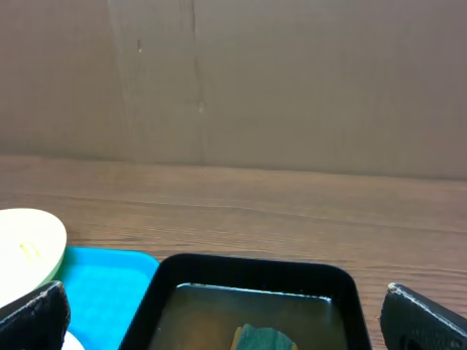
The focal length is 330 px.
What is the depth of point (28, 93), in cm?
65.8
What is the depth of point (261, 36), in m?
0.518
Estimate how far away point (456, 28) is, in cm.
45.8
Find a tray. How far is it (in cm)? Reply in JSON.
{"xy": [213, 293], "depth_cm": 34.1}
